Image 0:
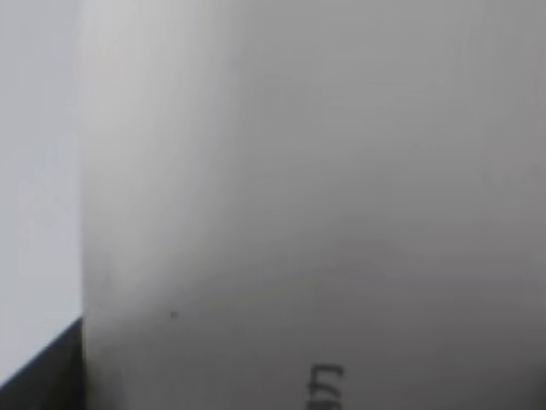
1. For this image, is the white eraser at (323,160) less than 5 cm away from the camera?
no
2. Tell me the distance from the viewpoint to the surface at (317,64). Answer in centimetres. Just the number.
9.0
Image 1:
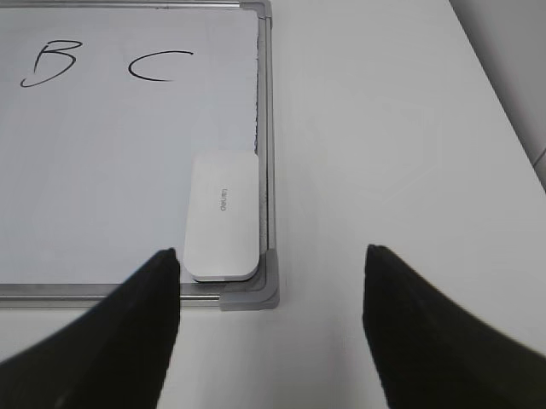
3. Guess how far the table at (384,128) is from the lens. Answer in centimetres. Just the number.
47.4
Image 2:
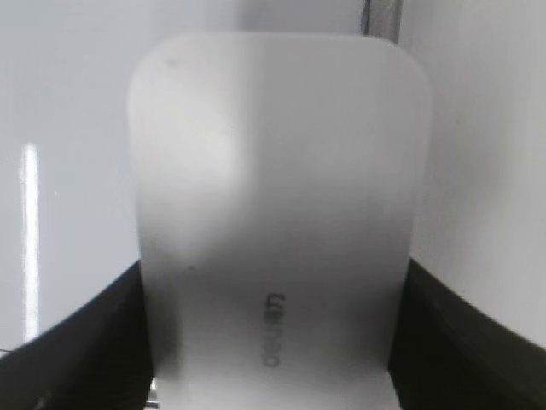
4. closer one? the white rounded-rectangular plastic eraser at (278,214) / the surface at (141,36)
white rounded-rectangular plastic eraser at (278,214)
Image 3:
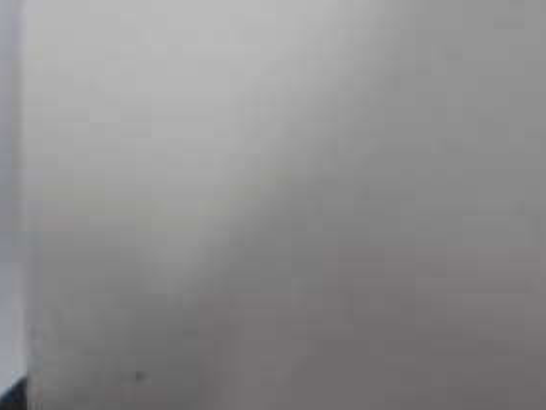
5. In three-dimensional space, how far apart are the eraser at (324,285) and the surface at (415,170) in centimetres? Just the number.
1.4
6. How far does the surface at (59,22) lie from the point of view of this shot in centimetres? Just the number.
9.2
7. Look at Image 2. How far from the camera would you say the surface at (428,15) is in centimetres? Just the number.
18.1
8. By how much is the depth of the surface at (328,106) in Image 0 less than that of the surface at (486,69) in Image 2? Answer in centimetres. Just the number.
9.2
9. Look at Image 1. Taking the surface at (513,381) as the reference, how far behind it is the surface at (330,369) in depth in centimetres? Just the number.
25.3
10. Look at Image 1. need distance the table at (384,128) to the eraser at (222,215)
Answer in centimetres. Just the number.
22.2
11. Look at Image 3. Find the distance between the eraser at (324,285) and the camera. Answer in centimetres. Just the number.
9.0
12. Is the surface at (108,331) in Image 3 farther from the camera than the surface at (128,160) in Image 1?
no
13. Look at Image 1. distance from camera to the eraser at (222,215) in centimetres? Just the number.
36.1
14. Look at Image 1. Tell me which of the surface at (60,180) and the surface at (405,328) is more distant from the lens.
surface at (60,180)
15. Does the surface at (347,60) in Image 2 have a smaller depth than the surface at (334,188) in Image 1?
yes
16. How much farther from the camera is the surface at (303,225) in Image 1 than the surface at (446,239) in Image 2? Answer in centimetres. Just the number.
19.9
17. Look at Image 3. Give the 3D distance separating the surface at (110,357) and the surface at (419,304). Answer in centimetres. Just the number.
3.0
